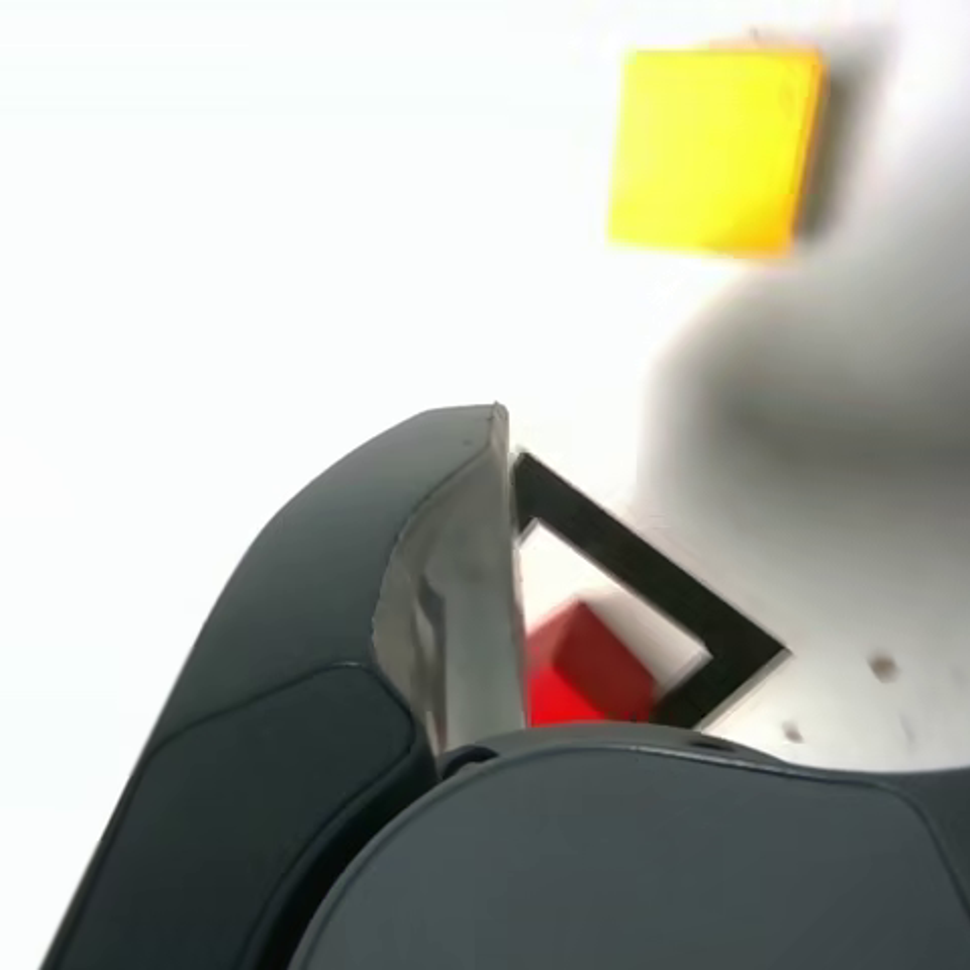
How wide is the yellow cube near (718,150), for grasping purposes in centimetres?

4.1cm

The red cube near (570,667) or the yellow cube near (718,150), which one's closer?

the yellow cube

